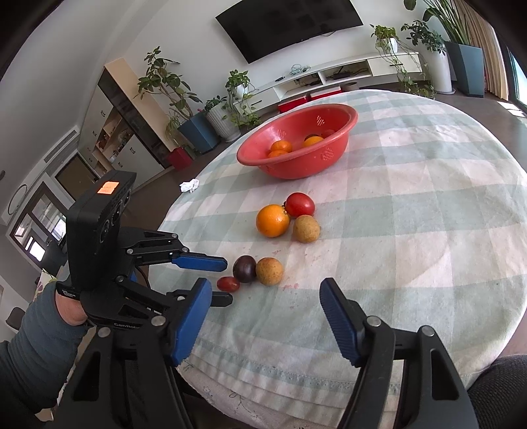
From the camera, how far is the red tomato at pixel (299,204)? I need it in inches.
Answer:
8.4 inches
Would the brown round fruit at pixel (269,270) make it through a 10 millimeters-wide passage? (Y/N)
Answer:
N
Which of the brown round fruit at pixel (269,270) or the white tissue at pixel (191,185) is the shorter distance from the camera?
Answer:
the brown round fruit
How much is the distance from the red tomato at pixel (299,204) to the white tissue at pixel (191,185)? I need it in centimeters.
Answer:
32.8 centimeters
